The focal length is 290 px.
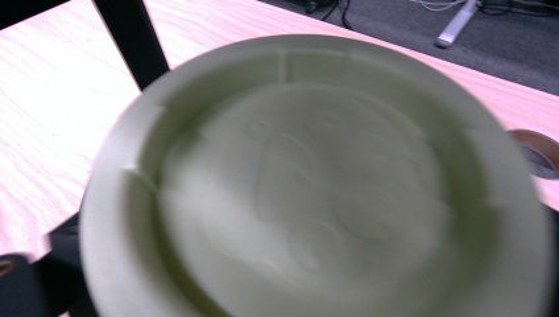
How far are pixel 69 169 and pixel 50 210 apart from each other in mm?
35

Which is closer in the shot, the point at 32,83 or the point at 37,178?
the point at 37,178

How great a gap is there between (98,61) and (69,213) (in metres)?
0.182

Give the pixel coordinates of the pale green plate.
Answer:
(317, 192)

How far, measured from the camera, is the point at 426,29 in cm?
140.7

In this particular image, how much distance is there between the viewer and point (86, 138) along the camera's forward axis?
23.9cm

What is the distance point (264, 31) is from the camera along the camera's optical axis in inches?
13.24

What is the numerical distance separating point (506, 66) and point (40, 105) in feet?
5.225

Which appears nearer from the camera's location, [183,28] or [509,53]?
[183,28]

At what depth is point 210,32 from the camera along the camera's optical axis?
1.102ft

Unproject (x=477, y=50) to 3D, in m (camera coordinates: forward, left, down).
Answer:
(1.304, -0.912, -0.492)

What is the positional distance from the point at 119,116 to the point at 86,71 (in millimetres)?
86

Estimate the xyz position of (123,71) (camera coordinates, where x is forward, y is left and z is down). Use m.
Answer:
(0.292, 0.159, -0.088)

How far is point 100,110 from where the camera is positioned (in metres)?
0.258

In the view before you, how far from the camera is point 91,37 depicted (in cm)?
33.1

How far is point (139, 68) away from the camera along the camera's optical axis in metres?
0.185

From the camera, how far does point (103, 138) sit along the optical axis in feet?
0.785
